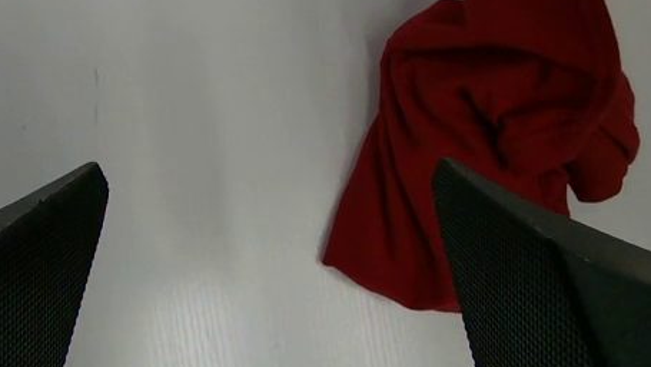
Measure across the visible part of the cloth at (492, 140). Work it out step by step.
True span ≈ 18.5 cm
Opposite edges: (379, 107), (622, 179)
Span in the image = √((622 - 379)² + (179 - 107)²) = 253 px
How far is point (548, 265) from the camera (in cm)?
8.8
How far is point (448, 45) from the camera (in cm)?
35.7
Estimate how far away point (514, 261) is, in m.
0.10
